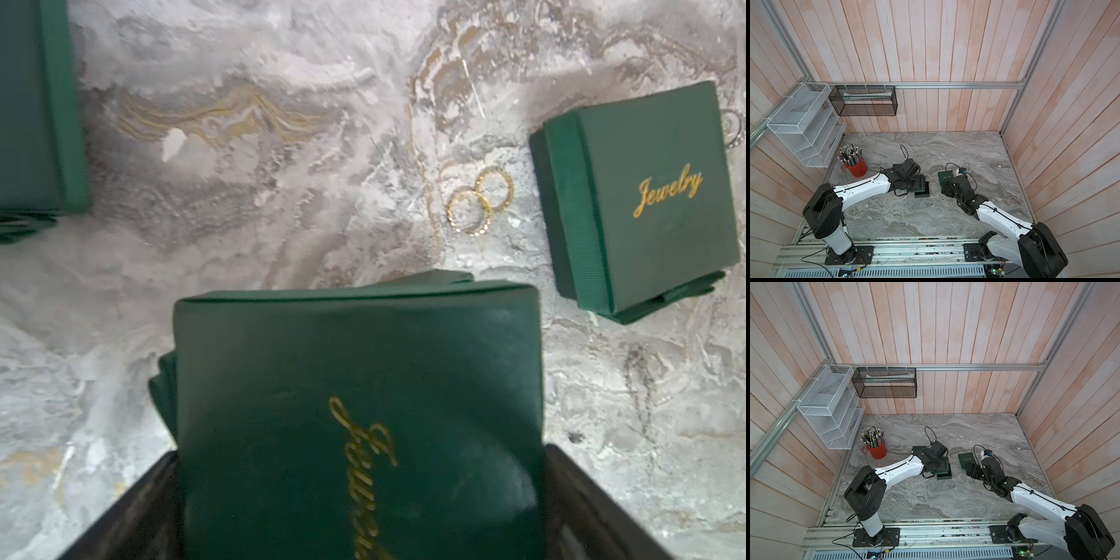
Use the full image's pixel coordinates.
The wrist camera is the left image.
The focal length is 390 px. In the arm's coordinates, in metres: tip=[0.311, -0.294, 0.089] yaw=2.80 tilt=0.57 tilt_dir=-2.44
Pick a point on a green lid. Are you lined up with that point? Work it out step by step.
Green lid: at (360, 371)
Where the gripper would land: (365, 466)
Error right in the picture ≈ -0.005 m
Error up in the picture ≈ 0.026 m
Picture right, in the arm's axes = (cos(yaw), sin(yaw)) = (cos(2.80), sin(2.80)) = (-0.942, 0.335)
Picture up, in the arm's axes = (-sin(yaw), cos(yaw)) = (-0.335, -0.942)
Move = error right × picture right + error up × picture up = -0.005 × (-0.942, 0.335) + 0.026 × (-0.335, -0.942) = (-0.004, -0.026) m
Target = tip + move = (0.311, -0.294) + (-0.004, -0.026) = (0.307, -0.320) m
Length of the move = √((-0.004)² + (-0.026)²) = 0.026 m
Lined up (within 0.02 m)? 0.026 ≥ 0.02, so no
